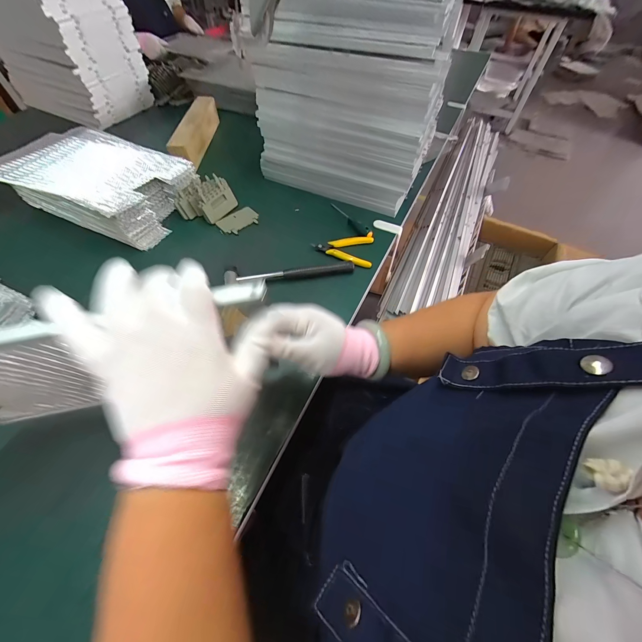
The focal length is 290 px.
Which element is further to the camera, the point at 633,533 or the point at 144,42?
the point at 144,42

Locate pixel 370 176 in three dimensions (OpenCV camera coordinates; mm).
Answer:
(102, -295, 587)

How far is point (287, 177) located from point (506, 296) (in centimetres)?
56.7

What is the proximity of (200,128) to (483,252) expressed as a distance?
775mm

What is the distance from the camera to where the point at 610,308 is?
7.43 inches

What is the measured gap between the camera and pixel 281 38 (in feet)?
1.554

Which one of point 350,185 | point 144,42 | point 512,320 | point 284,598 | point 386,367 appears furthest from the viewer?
point 144,42

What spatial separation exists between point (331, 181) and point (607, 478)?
2.089 ft

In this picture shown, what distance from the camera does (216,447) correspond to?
183 mm

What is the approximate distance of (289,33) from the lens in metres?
0.469

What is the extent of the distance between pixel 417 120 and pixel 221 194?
40.3 centimetres

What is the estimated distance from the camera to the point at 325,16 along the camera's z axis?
463mm

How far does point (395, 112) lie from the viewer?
1.624 ft

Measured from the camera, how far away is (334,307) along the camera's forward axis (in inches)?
21.22

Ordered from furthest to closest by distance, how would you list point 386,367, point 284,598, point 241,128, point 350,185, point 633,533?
point 241,128, point 350,185, point 284,598, point 386,367, point 633,533

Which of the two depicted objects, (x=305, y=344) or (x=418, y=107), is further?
(x=418, y=107)

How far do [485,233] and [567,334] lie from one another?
87.7 cm

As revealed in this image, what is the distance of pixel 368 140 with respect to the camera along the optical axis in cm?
52.9

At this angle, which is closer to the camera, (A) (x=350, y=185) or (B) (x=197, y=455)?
(B) (x=197, y=455)

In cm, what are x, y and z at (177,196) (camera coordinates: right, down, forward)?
(-29.5, -25.5, 59.1)

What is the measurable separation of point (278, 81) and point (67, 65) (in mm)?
658

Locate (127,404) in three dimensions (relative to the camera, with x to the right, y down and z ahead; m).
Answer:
(-0.117, 0.050, 0.173)

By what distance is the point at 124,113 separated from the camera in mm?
840
